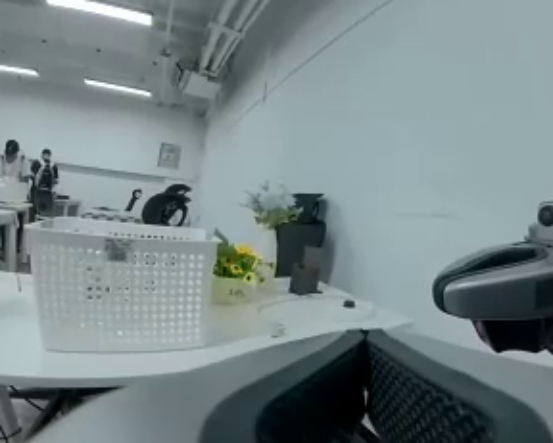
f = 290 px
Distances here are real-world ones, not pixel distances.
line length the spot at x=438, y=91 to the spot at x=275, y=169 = 162.4 centimeters
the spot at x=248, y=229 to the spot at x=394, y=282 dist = 205.1 centimeters
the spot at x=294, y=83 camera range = 217.1 centimeters
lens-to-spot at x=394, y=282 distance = 113.8 centimeters
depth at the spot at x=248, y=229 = 303.2 centimeters
